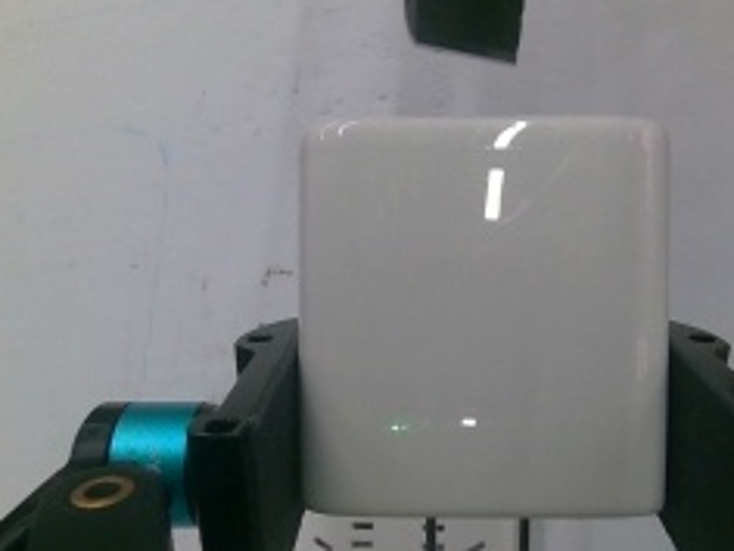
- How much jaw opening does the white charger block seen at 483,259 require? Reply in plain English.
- Looks like 4.6 cm.
